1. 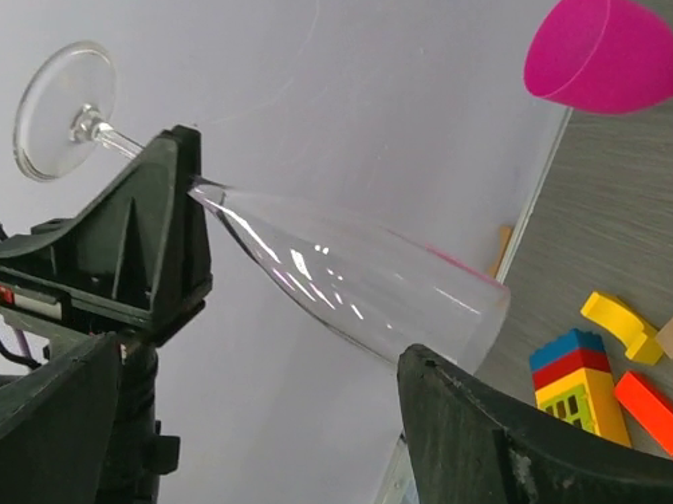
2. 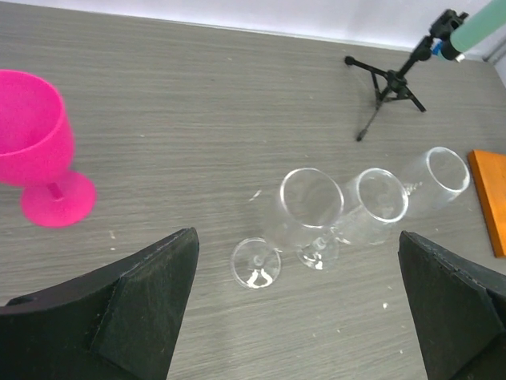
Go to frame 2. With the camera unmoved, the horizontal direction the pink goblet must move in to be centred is right.
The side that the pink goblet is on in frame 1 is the right.
